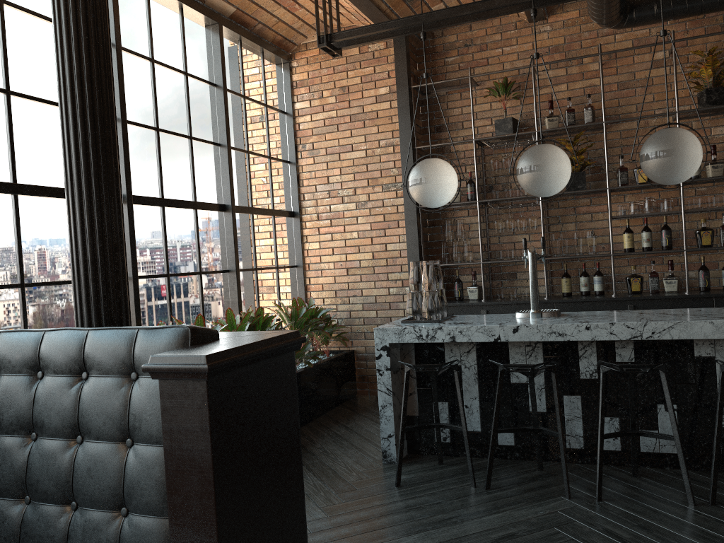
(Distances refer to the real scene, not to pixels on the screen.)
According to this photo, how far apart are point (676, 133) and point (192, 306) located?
11.6 feet

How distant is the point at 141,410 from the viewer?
5.40 feet

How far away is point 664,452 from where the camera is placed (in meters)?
3.69

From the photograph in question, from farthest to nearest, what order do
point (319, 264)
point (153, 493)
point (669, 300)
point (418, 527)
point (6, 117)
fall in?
point (319, 264), point (669, 300), point (6, 117), point (418, 527), point (153, 493)

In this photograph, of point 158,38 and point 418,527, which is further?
point 158,38

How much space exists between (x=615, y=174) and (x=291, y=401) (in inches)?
188

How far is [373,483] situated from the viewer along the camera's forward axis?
12.4ft

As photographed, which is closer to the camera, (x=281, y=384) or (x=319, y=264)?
(x=281, y=384)

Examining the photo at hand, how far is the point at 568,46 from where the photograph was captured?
581cm

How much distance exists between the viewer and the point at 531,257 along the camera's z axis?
160 inches

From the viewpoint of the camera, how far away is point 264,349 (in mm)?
1639

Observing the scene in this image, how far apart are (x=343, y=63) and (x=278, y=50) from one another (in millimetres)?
663

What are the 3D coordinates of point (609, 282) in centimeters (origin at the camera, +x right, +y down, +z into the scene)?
(227, 10, 576)

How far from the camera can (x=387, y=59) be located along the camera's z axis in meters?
6.05

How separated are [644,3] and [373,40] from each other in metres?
2.23

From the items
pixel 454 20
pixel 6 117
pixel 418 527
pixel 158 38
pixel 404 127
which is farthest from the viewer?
pixel 404 127

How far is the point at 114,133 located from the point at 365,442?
9.99 feet

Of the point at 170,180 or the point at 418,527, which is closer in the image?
the point at 418,527

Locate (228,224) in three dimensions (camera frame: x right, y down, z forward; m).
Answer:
(-1.13, -0.40, 5.33)

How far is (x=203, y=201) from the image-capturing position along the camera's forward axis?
5079 mm

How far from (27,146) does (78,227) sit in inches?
64.3

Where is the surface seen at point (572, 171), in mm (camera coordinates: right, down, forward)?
(1857, -883, 5536)

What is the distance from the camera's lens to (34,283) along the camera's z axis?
356 cm
